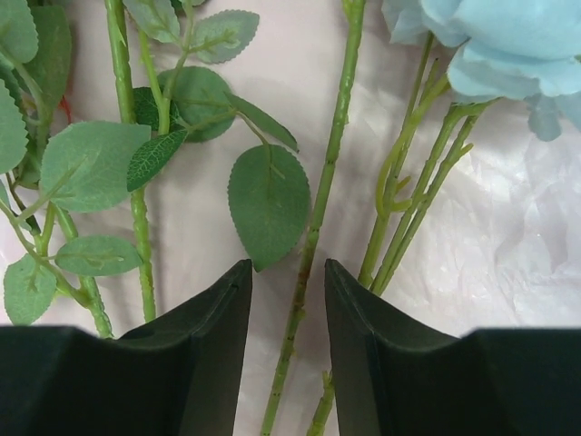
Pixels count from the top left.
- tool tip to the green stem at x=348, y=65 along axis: 2.1 in.
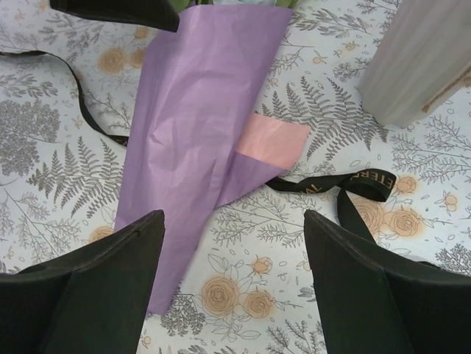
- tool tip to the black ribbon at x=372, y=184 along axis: 3.6 in.
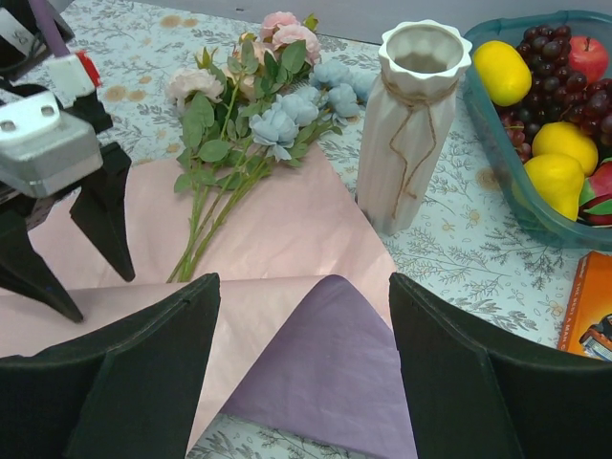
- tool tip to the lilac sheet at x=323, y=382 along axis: 1.6 in.
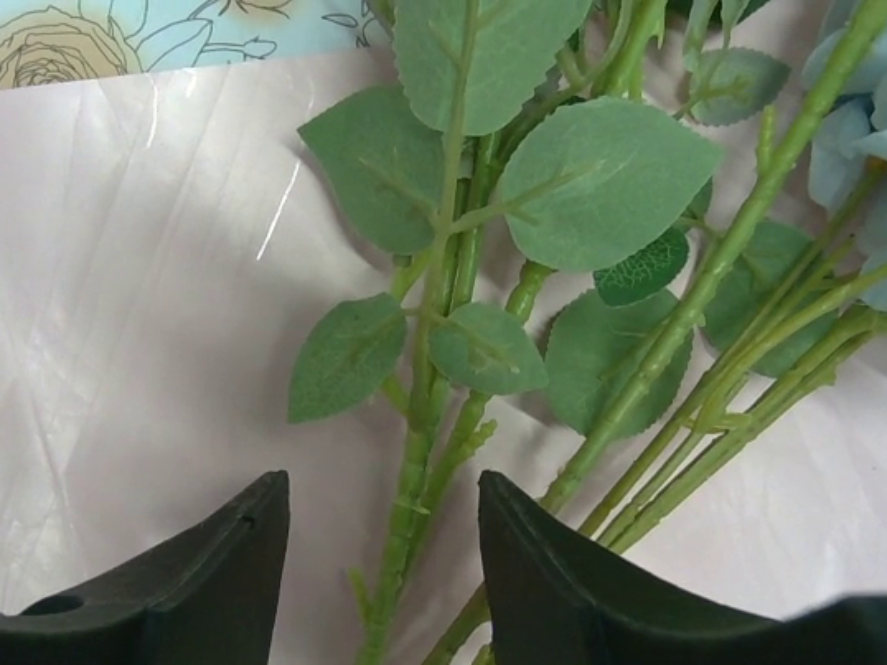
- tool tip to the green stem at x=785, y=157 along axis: 1.9 in.
